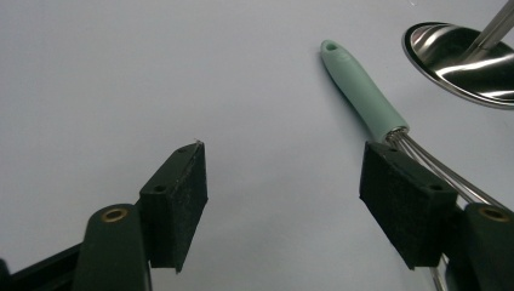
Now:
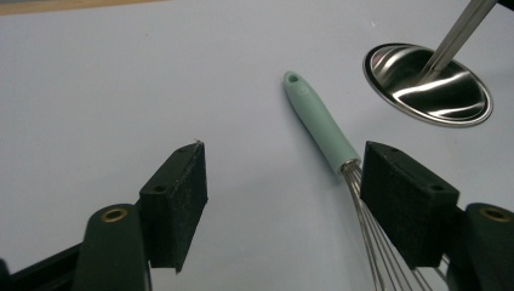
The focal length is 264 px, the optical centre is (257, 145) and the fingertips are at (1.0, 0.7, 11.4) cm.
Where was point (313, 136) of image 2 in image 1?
[353, 104]
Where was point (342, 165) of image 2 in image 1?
[388, 133]
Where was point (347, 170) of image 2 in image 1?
[394, 137]
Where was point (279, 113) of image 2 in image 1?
[315, 82]
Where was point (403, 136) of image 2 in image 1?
[445, 115]
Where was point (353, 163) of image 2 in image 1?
[400, 130]
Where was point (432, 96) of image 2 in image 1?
[480, 75]
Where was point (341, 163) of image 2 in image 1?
[386, 131]
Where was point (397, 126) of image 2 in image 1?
[439, 105]
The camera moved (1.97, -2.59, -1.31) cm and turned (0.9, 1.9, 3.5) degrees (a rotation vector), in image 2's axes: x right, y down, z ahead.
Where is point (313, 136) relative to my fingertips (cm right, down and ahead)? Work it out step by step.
Same point in image 1: (353, 104)
Lens distortion: small
Without the rotation = (353, 104) rotated by (-0.9, -1.9, -3.5) degrees = (340, 103)
Disparity in y = 103 - 136 = -33 px
Pixels from centre = 103 - 145 = -42 px
Depth = (focal length * move down - pixels from centre * move ahead) / disparity = (264 * (-2.59) - (-42) * (-1.31)) / (-33) = (-683.76 - 55.02) / (-33) = -738.78 / (-33) = 22.4 cm
Right of the camera = (x - centre x) * depth / focal length = (313 - 257) * 22.4 / 264 = 4.8 cm
Down from the camera = (y - centre y) * depth / focal length = (136 - 145) * 22.4 / 264 = -0.8 cm
From the fingertips = (right, down, depth) - fingertips = (4.8, -0.8, 22.4) - (1.0, 0.7, 11.4) = (3.8, -1.5, 11.0) cm
Between the fingers? no
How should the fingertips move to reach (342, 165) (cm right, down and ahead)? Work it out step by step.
Same point in image 1: (388, 133)
Lens distortion: small
Without the rotation = (388, 133) rotated by (-0.9, -1.9, -3.5) degrees = (376, 130)
Disparity in y = 130 - 165 = -35 px
Pixels from centre = 130 - 145 = -15 px
Depth = (focal length * move down - pixels from centre * move ahead) / disparity = (264 * (-2.59) - (-15) * (-1.31)) / (-35) = (-683.76 - 19.65) / (-35) = -703.41 / (-35) = 20.1 cm
Right of the camera = (x - centre x) * depth / focal length = (342 - 257) * 20.1 / 264 = 6.5 cm
Down from the camera = (y - centre y) * depth / focal length = (165 - 145) * 20.1 / 264 = 1.5 cm
From the fingertips = (right, down, depth) - fingertips = (6.5, 1.5, 20.1) - (1.0, 0.7, 11.4) = (5.5, 0.8, 8.7) cm
Between the fingers? no
